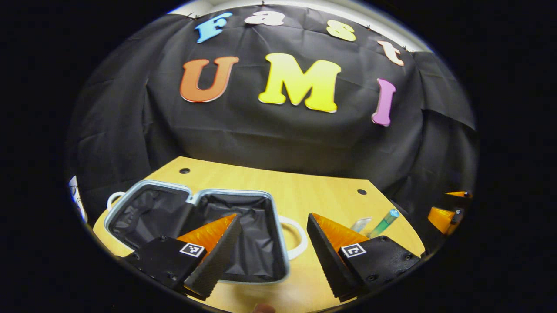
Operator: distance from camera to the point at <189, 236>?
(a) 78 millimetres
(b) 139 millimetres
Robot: a
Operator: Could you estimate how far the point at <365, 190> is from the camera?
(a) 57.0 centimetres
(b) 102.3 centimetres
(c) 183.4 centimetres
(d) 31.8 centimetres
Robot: a
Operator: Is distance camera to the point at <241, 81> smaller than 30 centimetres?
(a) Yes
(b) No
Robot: b
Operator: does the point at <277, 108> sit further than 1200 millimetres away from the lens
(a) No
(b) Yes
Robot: a
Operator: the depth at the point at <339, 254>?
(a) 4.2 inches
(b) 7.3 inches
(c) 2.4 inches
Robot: c
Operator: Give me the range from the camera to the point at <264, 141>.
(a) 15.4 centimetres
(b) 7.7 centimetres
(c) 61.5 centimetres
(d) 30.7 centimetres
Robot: c
